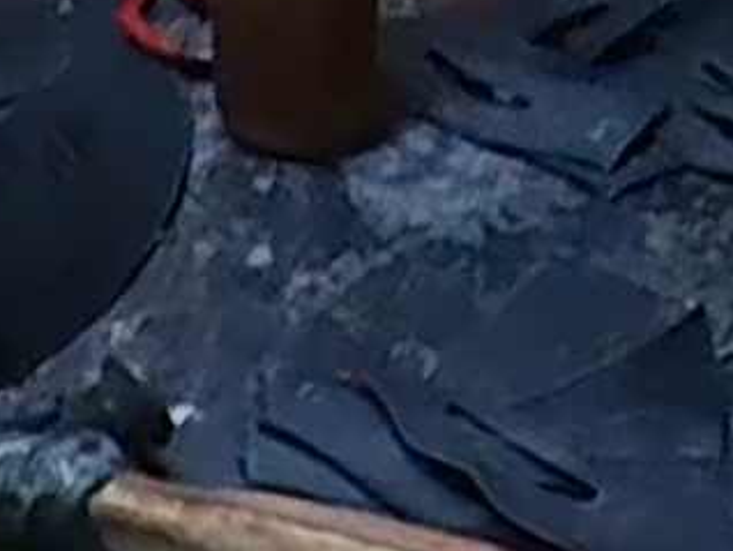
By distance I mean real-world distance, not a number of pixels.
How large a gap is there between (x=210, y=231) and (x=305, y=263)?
37 mm

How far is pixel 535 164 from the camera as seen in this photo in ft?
2.11

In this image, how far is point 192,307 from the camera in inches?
23.21

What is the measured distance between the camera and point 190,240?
61.1cm

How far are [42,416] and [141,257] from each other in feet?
0.39

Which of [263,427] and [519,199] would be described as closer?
[263,427]

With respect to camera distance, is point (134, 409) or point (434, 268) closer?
point (134, 409)

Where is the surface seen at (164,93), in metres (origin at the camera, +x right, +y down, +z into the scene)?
(-0.077, -0.069, 0.672)

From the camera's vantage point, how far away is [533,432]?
1.669 feet

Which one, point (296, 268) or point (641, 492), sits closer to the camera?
point (641, 492)

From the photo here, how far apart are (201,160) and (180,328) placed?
92 millimetres

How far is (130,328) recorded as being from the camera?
0.58 metres

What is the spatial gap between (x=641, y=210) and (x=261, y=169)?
13.6 cm

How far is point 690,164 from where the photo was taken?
64.1 cm

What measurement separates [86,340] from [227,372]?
0.166 feet

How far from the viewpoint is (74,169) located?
58.5cm

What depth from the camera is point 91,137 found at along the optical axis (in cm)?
60.9

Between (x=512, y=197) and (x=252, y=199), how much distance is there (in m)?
0.09

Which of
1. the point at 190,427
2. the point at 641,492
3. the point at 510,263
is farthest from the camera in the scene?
the point at 510,263

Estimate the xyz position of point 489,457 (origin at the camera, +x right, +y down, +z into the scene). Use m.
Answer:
(0.034, 0.050, 0.499)

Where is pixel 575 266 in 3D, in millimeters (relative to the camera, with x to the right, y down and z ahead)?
(70, -3, 604)

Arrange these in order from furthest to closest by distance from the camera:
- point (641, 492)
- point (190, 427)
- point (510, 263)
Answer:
point (510, 263), point (190, 427), point (641, 492)

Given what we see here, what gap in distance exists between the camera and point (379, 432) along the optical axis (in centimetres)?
50.4
